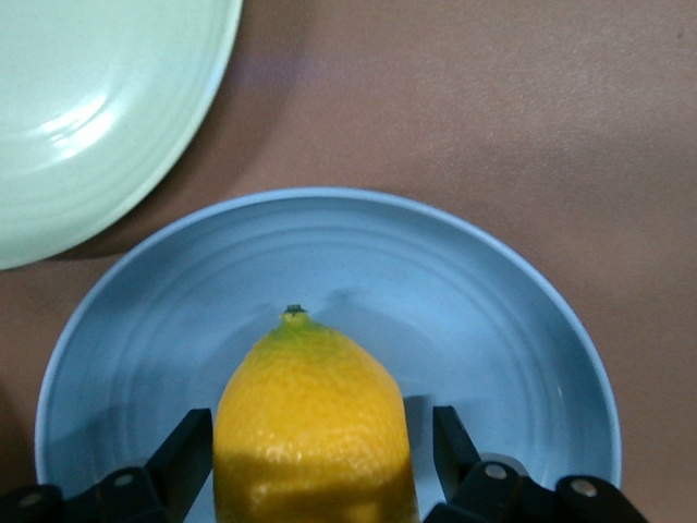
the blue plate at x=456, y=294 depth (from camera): 142 millimetres.
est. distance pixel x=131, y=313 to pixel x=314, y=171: 79 millimetres.
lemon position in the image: x=310, y=424
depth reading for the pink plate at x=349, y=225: Not in the image.
